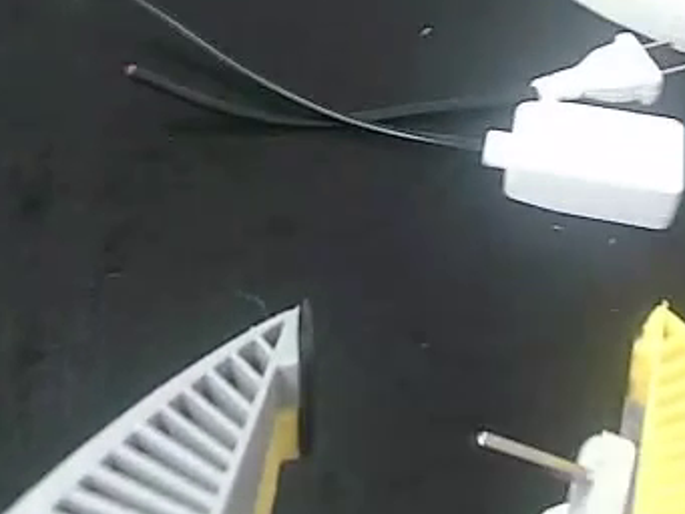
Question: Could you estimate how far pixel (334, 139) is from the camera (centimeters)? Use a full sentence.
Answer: Measured from the camera, pixel (334, 139) is 28.0 centimeters away.

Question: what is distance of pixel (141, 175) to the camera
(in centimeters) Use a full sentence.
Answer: Relative to the camera, pixel (141, 175) sits at a depth of 27.0 centimeters.

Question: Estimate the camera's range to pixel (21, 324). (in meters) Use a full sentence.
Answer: From the lens, pixel (21, 324) is about 0.244 meters away.

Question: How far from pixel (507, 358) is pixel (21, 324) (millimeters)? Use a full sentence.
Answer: Pixel (21, 324) and pixel (507, 358) are 126 millimeters apart.

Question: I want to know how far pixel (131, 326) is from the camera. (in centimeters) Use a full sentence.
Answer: Measured from the camera, pixel (131, 326) is 24.4 centimeters away.

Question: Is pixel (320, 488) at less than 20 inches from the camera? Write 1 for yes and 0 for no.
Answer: 1

